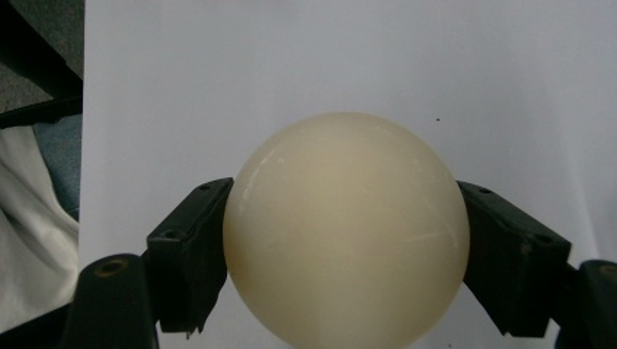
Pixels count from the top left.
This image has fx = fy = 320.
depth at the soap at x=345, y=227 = 7 cm
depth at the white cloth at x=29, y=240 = 23 cm
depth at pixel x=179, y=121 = 15 cm
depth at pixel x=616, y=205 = 13 cm
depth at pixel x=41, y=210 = 24 cm
